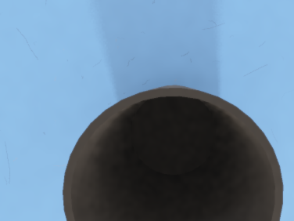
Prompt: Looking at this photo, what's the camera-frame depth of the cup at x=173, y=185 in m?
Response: approximately 0.27 m

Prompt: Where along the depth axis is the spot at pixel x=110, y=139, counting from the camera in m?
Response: approximately 0.22 m

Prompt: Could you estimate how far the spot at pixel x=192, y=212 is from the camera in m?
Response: approximately 0.23 m

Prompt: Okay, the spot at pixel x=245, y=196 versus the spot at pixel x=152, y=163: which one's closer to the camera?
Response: the spot at pixel x=245, y=196

